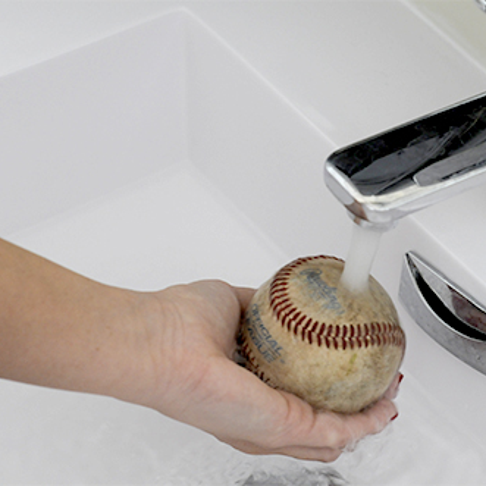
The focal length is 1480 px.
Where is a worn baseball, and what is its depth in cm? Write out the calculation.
Position in the image: (323, 336)
Edges: (253, 298), (394, 375)
Apparent span = √((394 − 253)² + (375 − 298)²) = 161 px
Real span ≈ 7.4 cm
Depth = focal length × real span / apparent span = 1480 × 7.4 / 161 = 68.0 cm
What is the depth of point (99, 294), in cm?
65.5
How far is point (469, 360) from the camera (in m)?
0.733
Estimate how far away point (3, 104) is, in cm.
82.7
